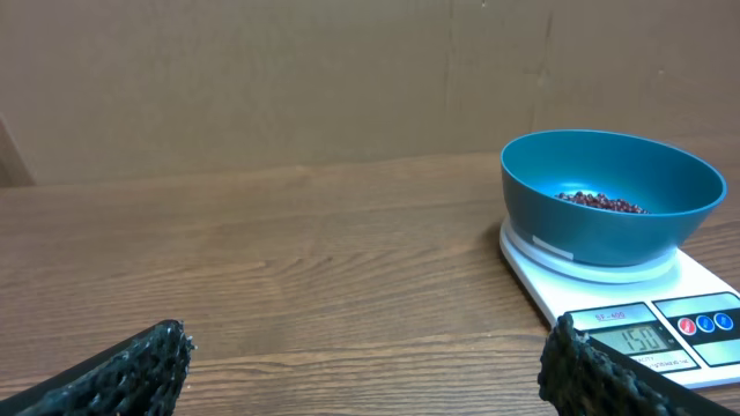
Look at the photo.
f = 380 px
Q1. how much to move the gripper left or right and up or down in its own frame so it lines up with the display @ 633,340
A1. Move the gripper 18.8 centimeters right and 13.0 centimeters down.

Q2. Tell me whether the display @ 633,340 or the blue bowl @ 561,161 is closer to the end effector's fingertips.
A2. The display is nearer.

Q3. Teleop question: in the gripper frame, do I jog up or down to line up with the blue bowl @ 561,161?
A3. It's down in the gripper's frame.

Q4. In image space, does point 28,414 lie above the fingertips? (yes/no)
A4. No.

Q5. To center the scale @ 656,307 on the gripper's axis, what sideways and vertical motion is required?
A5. Aligning the claw with the scale @ 656,307 in gripper coordinates takes 22.0 centimeters right and 12.3 centimeters down.

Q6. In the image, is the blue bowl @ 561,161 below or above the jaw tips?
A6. The blue bowl @ 561,161 appears above the jaw tips in the image.

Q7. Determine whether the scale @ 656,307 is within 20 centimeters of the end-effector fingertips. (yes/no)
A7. No.

